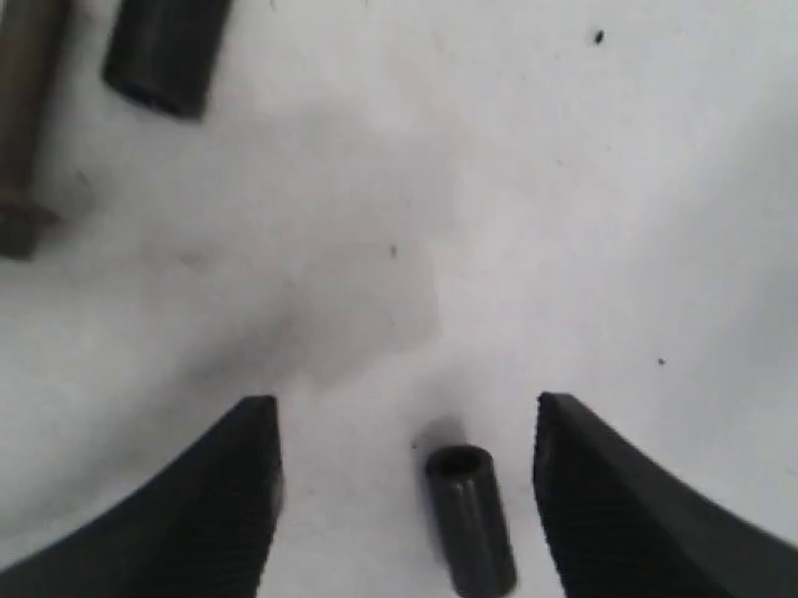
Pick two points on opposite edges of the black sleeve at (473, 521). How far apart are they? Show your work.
Physical size ≈ 1.7 cm
Edges: (438, 529), (503, 515)
Size in pixels = √((503 − 438)² + (529 − 515)²) = 66 px
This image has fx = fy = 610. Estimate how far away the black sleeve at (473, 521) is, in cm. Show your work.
Depth = focal length × physical size ÷ size in pixels = 610 × 1.7 ÷ 66 = 15.7 cm
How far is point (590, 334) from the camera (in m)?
0.201
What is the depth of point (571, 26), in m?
0.181
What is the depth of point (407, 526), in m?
0.169
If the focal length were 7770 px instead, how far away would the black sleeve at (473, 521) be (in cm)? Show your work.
Depth = focal length × physical size ÷ size in pixels = 7770 × 1.7 ÷ 66 = 200.1 cm
